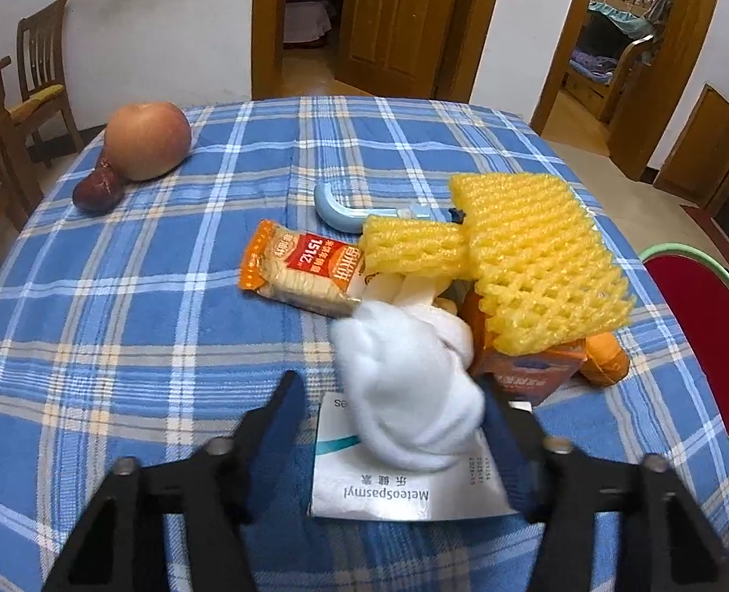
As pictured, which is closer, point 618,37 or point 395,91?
point 395,91

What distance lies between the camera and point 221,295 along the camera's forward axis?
0.572 ft

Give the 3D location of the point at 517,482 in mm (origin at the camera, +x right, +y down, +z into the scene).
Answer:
(37, 47, 71)

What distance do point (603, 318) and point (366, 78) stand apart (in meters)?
2.15

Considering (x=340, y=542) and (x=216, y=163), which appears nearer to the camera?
(x=340, y=542)

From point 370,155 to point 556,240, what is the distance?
20.1cm

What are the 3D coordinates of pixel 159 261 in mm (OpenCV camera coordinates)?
(-126, -20, 186)

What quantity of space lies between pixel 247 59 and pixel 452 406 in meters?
1.57

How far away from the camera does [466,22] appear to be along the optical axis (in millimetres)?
1077

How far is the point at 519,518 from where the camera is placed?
4.46 inches

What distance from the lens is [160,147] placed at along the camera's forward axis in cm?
21.5

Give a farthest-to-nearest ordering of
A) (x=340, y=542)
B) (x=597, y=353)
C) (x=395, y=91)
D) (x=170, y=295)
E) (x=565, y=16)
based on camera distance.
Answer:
(x=395, y=91), (x=565, y=16), (x=170, y=295), (x=597, y=353), (x=340, y=542)

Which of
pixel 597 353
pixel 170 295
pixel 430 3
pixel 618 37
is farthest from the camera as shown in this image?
pixel 618 37

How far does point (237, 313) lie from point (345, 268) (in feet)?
0.20

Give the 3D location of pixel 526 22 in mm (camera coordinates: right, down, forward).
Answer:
(666, -1174, 1019)

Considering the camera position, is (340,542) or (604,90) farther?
(604,90)

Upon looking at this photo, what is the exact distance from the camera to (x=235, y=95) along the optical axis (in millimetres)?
1287

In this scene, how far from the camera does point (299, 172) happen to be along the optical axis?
247 millimetres

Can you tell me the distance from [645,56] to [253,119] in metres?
3.57

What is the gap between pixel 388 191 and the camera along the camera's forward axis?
242mm

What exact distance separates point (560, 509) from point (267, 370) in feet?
0.43

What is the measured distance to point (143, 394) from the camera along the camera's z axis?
13.6cm

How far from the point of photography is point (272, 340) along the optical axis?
0.16 metres
